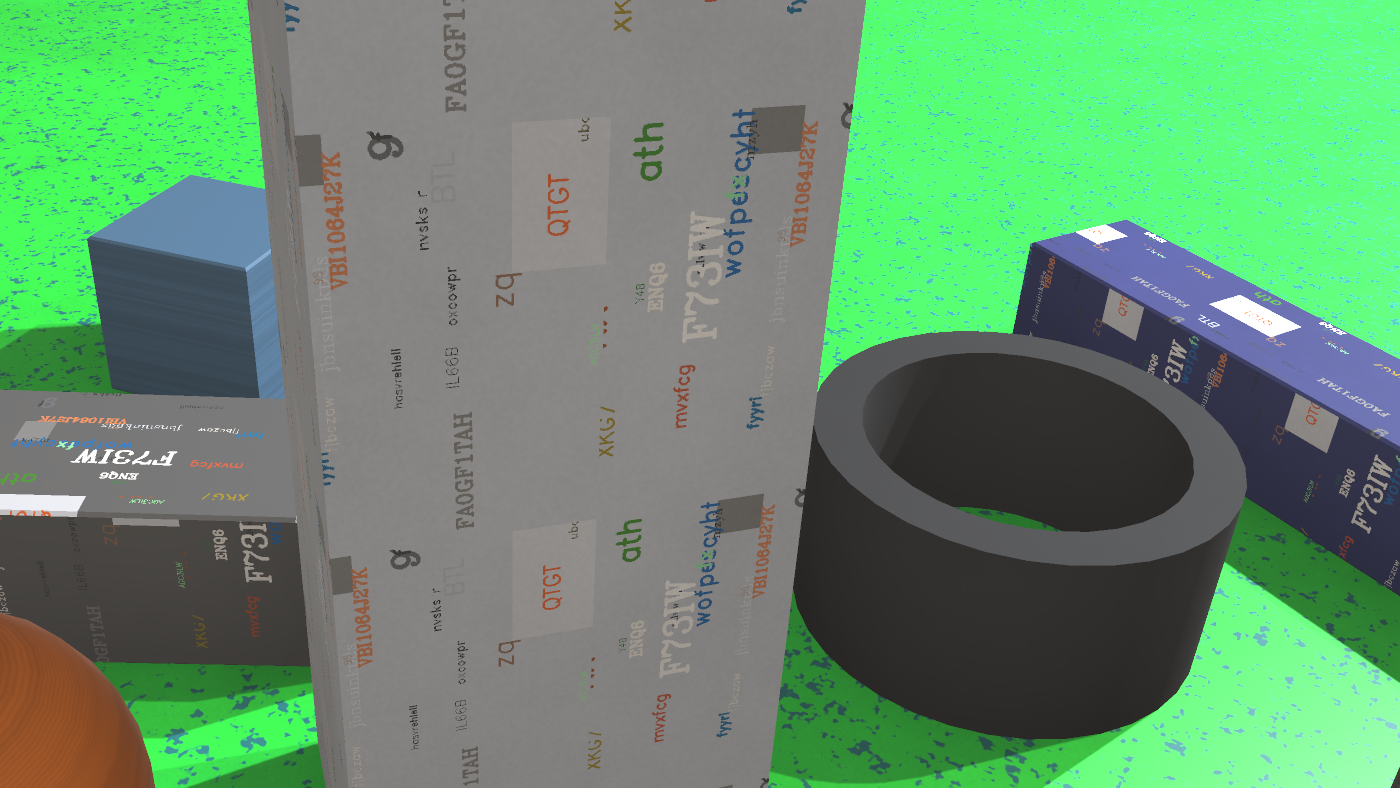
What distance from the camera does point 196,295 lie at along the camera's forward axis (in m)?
0.391

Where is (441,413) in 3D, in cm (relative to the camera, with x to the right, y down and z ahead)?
(-3.4, 0.3, 19.1)

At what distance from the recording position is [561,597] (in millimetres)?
214

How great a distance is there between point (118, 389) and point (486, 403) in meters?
0.263

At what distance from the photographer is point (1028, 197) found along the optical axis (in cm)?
58.4

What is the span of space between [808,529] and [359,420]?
6.72 inches

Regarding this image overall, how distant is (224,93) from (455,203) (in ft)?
1.616

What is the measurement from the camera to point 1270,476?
15.68 inches

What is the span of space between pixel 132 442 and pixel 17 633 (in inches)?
3.73

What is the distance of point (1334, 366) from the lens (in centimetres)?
39.7

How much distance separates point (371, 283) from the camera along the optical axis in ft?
0.584

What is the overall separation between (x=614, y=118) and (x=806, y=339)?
4.5cm

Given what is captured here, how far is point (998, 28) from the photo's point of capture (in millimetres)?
783

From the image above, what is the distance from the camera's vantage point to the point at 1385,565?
374 mm

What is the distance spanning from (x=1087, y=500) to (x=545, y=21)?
0.252 metres

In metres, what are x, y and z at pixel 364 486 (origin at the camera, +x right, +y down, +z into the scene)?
(-0.044, 0.012, 0.192)

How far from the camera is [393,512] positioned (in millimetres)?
196

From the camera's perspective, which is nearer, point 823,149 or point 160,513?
point 823,149

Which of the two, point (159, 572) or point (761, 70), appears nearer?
point (761, 70)

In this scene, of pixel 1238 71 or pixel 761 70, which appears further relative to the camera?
pixel 1238 71

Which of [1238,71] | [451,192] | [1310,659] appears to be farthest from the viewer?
[1238,71]

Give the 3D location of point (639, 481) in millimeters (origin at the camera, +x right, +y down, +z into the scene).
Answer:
(-9, 12, 207)

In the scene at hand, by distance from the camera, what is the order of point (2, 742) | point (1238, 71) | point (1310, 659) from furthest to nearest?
1. point (1238, 71)
2. point (1310, 659)
3. point (2, 742)
